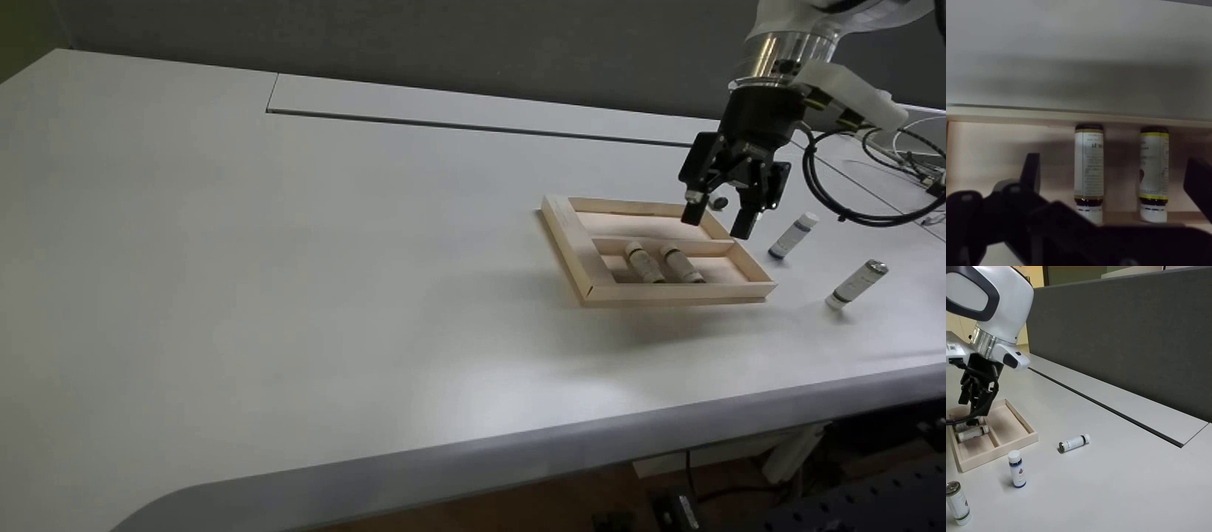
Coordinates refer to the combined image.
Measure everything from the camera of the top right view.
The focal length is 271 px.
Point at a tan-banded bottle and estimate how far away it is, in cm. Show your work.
Position in the image: (1089, 165)
Edge pixels: (1074, 174), (1103, 174)
Span in the image = 1103 - 1074 = 29 px
Physical span ~ 2.3 cm
Distance from the camera = focal length * physical span / span in the image = 271 * 2.3 / 29 = 21.5 cm
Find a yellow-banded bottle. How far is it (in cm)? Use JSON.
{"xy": [1154, 170], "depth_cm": 22.8}
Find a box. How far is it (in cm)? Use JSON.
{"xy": [1010, 113], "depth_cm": 20.8}
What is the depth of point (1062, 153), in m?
0.234
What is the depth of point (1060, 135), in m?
0.235
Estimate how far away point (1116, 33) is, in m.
0.266
